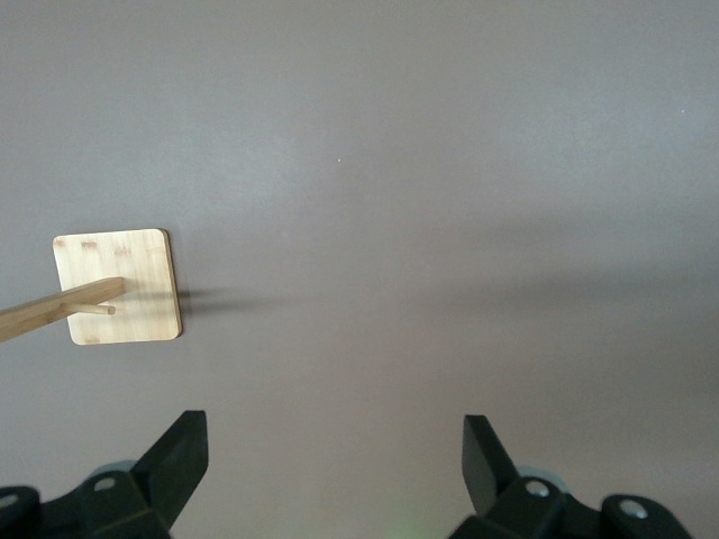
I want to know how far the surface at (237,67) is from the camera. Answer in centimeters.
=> 56.6 cm.
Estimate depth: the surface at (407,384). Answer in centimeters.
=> 63.8 cm.
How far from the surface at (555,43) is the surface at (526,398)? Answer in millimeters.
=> 487 mm.
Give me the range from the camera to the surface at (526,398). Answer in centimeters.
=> 63.9 cm.
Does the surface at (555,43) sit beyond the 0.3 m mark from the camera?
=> Yes.
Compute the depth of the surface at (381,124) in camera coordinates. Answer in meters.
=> 0.575 m.
